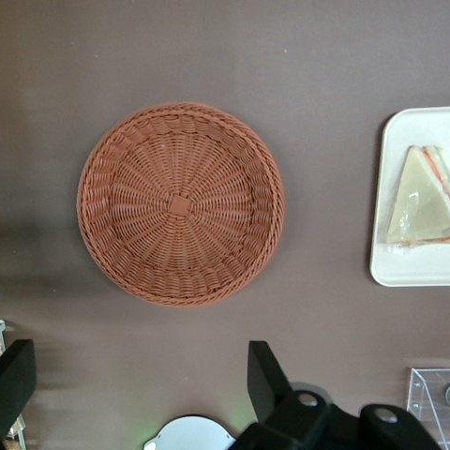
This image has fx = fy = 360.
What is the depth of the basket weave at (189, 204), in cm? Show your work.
Physical size ≈ 29.1 cm
Opposite edges: (78, 204), (283, 204)
Size in the image = 283 - 78 = 205 px
Distance from the camera = focal length * physical size / size in the image = 360 * 29.1 / 205 = 51.1 cm
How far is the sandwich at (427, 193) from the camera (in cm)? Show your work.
Physical size ≈ 14.3 cm
Opposite edges: (427, 146), (427, 242)
Size in the image = 242 - 146 = 96 px
Distance from the camera = focal length * physical size / size in the image = 360 * 14.3 / 96 = 53.6 cm
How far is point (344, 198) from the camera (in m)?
0.547
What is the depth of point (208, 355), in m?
0.633
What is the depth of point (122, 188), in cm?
55.5
